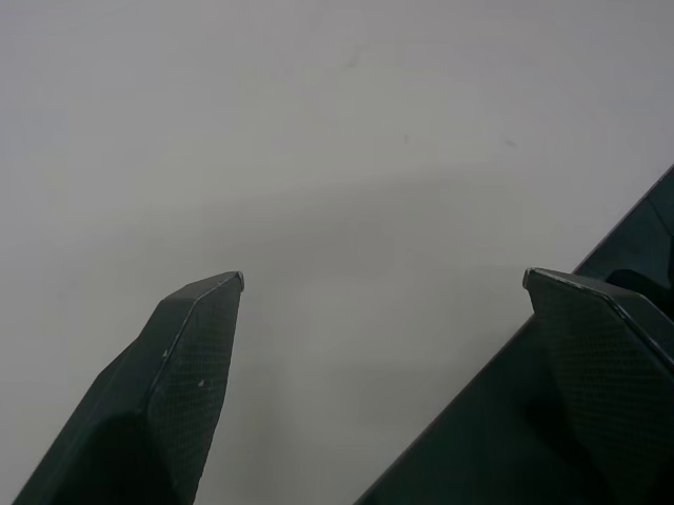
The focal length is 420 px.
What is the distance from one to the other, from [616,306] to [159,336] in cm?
7.5

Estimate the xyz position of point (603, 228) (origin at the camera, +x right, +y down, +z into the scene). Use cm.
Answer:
(7.8, -0.8, 12.0)

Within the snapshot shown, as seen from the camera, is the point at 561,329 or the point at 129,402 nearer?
the point at 129,402

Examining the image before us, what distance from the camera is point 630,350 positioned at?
0.065 meters

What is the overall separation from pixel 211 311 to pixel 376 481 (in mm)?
56

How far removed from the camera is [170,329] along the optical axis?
0.218 ft

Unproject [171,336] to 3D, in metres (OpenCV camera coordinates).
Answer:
(-0.026, 0.013, 0.065)

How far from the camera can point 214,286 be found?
0.271 feet

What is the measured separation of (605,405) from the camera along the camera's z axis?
7.1 cm

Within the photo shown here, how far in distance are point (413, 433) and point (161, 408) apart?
62mm

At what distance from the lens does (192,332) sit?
70 mm

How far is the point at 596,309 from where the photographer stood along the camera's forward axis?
73mm

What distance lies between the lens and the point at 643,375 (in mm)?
63

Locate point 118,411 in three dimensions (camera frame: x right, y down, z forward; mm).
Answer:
(-29, 21, 55)

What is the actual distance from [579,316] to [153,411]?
0.246 feet

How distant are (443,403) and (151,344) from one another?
0.069 meters

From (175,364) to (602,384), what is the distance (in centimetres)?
7.2

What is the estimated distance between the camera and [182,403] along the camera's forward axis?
0.214 ft

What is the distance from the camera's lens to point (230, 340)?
8.9 cm
